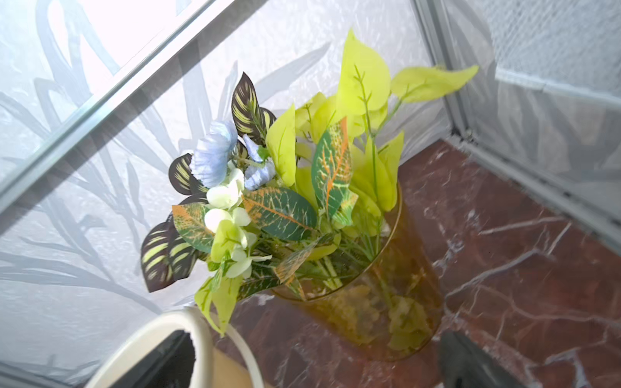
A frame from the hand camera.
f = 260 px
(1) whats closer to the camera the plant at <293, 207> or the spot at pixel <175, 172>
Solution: The plant at <293, 207>.
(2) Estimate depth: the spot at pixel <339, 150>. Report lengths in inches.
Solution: 5.2 in.
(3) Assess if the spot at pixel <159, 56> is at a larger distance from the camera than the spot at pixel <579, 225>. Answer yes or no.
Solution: Yes.
